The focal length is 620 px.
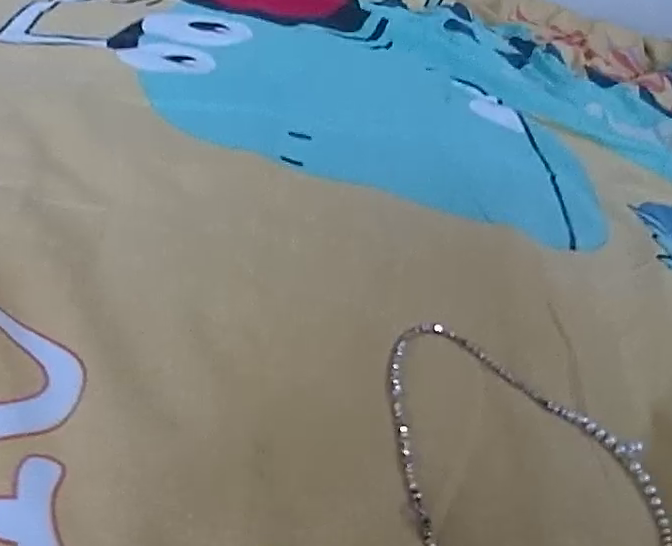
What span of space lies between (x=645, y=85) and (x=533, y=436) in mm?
764

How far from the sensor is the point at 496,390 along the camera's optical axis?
243mm

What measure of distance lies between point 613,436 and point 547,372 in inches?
1.60

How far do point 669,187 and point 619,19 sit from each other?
3.717ft

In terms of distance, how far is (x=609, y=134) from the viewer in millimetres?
538

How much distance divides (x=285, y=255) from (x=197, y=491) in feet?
0.395

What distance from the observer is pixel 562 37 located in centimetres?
85.9

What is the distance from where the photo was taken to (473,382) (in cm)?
24.2

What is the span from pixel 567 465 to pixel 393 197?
0.164 m

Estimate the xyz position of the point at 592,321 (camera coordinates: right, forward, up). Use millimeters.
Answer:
(133, 298, -17)

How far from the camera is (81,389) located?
19.1cm

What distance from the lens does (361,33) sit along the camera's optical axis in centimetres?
55.2

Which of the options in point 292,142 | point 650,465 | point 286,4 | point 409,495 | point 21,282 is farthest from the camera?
point 286,4

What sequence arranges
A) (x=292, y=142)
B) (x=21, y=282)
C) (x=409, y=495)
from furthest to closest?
1. (x=292, y=142)
2. (x=21, y=282)
3. (x=409, y=495)

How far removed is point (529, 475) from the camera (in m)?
0.216

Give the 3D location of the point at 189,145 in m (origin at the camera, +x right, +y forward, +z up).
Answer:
(-0.076, 0.324, 0.071)

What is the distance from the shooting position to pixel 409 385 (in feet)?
0.760

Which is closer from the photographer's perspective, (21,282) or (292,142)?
(21,282)

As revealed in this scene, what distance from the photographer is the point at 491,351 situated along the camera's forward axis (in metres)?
0.258

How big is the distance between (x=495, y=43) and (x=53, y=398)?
64.3 centimetres

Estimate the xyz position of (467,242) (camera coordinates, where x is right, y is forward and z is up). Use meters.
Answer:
(0.068, 0.315, 0.018)

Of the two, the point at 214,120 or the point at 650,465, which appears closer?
the point at 650,465
